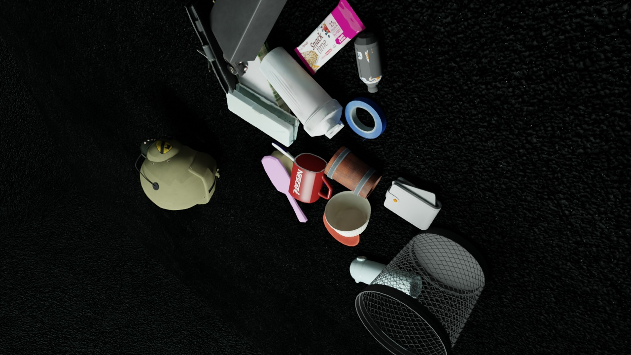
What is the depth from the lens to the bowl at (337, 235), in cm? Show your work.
Opposite edges: (322, 219), (359, 242)
Real size across the view ≈ 11.7 cm
Size in the image = √((359 − 322)² + (242 − 219)²) = 44 px
Focal length ≈ 450 px
Distance from the camera = focal length × real size ÷ size in the image = 450 × 11.7 ÷ 44 = 119.7 cm
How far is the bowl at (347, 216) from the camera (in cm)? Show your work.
Opposite edges: (324, 214), (370, 214)
Real size across the view ≈ 11.8 cm
Size in the image = 370 − 324 = 46 px
Distance from the camera = focal length × real size ÷ size in the image = 450 × 11.8 ÷ 46 = 115.4 cm
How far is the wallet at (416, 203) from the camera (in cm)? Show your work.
Opposite edges: (388, 188), (435, 217)
Real size across the view ≈ 12.1 cm
Size in the image = √((435 − 388)² + (217 − 188)²) = 55 px
Distance from the camera = focal length × real size ÷ size in the image = 450 × 12.1 ÷ 55 = 99.0 cm
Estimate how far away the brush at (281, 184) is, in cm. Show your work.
Opposite edges: (267, 155), (305, 222)
Real size across the view ≈ 22.0 cm
Size in the image = √((305 − 267)² + (222 − 155)²) = 77 px
Distance from the camera = focal length × real size ÷ size in the image = 450 × 22.0 ÷ 77 = 128.6 cm
